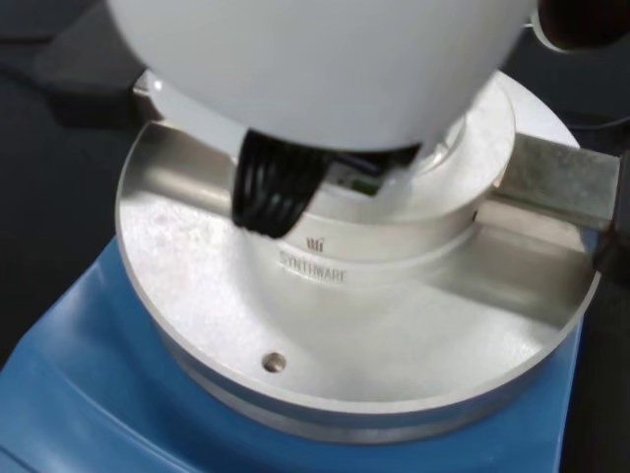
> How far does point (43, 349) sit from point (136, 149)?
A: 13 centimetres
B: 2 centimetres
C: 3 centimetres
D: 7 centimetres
D
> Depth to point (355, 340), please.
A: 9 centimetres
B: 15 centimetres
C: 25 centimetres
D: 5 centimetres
B
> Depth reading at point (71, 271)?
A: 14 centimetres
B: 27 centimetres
B
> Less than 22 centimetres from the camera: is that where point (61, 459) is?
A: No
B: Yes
B
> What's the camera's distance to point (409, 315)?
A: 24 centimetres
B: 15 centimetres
B
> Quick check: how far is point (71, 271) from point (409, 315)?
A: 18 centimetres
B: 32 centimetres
A
